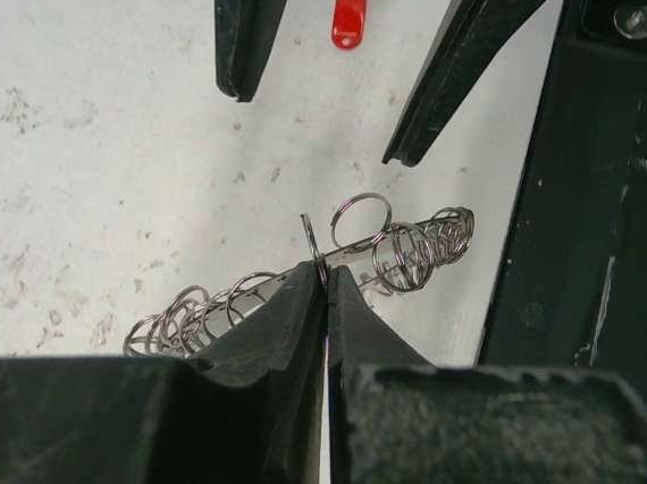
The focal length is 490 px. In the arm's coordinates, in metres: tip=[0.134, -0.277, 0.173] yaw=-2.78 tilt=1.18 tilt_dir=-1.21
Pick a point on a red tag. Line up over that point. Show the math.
Red tag: at (350, 1)
Going straight down, the gripper lands at: (338, 320)
Gap right in the picture: about 0.006 m
Gap up in the picture: about 0.225 m
Picture right, in the arm's axes = (cos(yaw), sin(yaw)) = (cos(-2.78), sin(-2.78)) = (-0.935, -0.354)
Picture up, in the arm's axes = (-sin(yaw), cos(yaw)) = (0.354, -0.935)
Move = gap right * picture right + gap up * picture up = 0.006 * (-0.935, -0.354) + 0.225 * (0.354, -0.935) = (0.074, -0.212) m
Goal = tip + move = (0.134, -0.277) + (0.074, -0.212) = (0.208, -0.489) m
Length of the move = sqrt(0.074^2 + (-0.212)^2) = 0.225 m
Already lined up (within 0.02 m)? 0.225 >= 0.02, so no
